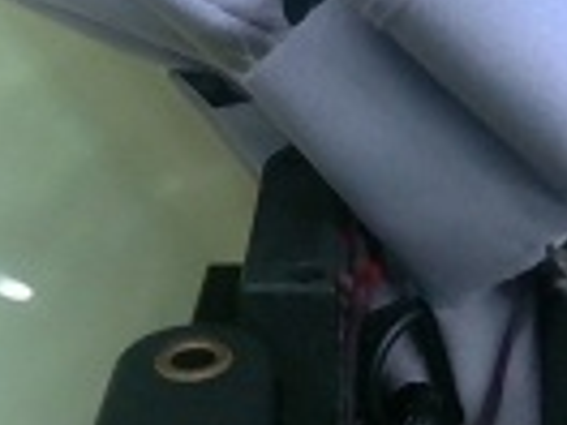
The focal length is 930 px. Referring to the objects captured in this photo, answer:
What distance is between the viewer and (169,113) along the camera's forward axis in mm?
273

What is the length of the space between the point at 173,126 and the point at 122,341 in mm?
64

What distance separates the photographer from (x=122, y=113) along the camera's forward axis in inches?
10.69

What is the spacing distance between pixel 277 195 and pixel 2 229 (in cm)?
18.0

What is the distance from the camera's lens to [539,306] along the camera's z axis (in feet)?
0.290

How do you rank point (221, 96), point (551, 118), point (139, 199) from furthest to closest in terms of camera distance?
point (139, 199) > point (221, 96) > point (551, 118)

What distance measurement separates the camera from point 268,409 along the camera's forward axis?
67 millimetres

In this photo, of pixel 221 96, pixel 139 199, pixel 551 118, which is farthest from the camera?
pixel 139 199

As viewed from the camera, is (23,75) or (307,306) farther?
(23,75)

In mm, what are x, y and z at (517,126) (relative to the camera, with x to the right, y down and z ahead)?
(20, -7, 76)

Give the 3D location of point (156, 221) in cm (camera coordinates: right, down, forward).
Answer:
(-3.4, 0.2, 25.9)

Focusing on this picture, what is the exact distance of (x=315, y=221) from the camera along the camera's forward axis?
0.087 meters

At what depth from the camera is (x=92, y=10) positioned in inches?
3.88

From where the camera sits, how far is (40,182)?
26.2cm

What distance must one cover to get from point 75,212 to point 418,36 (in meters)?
0.195

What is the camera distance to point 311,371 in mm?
78

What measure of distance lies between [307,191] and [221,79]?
0.019m

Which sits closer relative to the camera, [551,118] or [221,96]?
[551,118]

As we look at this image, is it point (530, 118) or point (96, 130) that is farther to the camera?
point (96, 130)

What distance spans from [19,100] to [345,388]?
0.696 ft

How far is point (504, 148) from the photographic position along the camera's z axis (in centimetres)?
8.1

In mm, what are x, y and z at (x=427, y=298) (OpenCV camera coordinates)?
(14, 8, 90)
